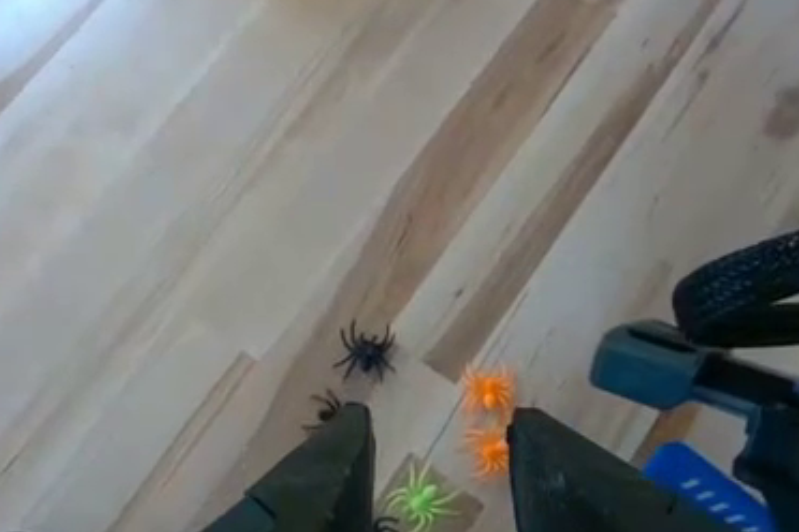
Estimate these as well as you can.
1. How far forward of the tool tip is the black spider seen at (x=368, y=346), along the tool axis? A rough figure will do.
23 cm.
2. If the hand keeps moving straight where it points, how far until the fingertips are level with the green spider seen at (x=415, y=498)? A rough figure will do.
19 cm.
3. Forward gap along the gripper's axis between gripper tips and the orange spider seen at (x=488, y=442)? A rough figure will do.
20 cm.
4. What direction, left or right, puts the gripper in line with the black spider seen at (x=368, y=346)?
Left.
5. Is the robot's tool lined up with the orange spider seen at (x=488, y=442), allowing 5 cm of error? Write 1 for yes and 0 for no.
0
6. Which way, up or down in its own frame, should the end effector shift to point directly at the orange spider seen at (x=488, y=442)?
Down.
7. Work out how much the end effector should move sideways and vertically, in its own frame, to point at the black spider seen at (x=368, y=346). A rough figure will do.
Left: 2 cm; down: 8 cm.
